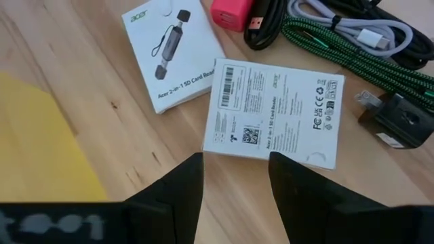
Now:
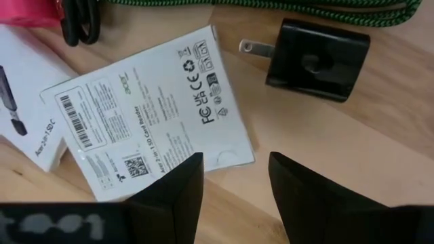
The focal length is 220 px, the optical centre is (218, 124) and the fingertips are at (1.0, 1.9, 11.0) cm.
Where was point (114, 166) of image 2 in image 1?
[233, 127]
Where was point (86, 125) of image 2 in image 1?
[233, 92]
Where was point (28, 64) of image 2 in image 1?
[203, 40]
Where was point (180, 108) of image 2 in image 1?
[303, 112]
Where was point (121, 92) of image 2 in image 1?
[270, 84]
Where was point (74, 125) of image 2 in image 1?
[224, 88]
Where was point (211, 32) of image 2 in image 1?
[343, 79]
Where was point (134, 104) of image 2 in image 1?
[274, 95]
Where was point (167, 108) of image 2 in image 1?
[295, 107]
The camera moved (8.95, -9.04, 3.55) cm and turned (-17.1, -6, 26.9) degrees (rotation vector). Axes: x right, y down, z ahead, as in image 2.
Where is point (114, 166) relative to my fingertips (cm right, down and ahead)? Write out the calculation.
Match in image 1: (233, 127)
Lens distortion: small
With the camera's turn undone = (233, 127) rotated by (17.1, 6, -26.9) degrees = (241, 48)
Shift in x = 241 - 114 = 127 px
Pixels from centre = 241 - 218 = 23 px
Depth = (focal length * move right - pixels from centre * move ahead) / shift = (220 * 8.95 - 23 * 3.55) / 127 = (1969 - 81.65) / 127 = 1887.35 / 127 = 14.9 cm
Right of the camera = (x - centre x) * depth / focal length = (114 - 218) * 14.9 / 220 = -7.0 cm
Down from the camera = (y - centre y) * depth / focal length = (166 - 124) * 14.9 / 220 = 2.8 cm
Offset = (right, down, depth) - fingertips = (-7.0, 2.8, 14.9) - (1.0, 1.9, 11.0) = (-8.0, 0.9, 3.9) cm
Would closing now pinch that exact spot? no
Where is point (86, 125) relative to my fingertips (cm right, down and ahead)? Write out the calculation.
Match in image 1: (233, 92)
Lens distortion: small
With the camera's turn undone = (233, 92) rotated by (17.1, 6, -26.9) degrees = (224, 12)
Shift in x = 224 - 86 = 138 px
Pixels from centre = 224 - 218 = 6 px
Depth = (focal length * move right - pixels from centre * move ahead) / shift = (220 * 8.95 - 6 * 3.55) / 138 = (1969 - 21.3) / 138 = 1947.7 / 138 = 14.1 cm
Right of the camera = (x - centre x) * depth / focal length = (86 - 218) * 14.1 / 220 = -8.5 cm
Down from the camera = (y - centre y) * depth / focal length = (125 - 124) * 14.1 / 220 = 0.1 cm
Offset = (right, down, depth) - fingertips = (-8.5, 0.1, 14.1) - (1.0, 1.9, 11.0) = (-9.5, -1.8, 3.1) cm
Would closing now pinch that exact spot? no
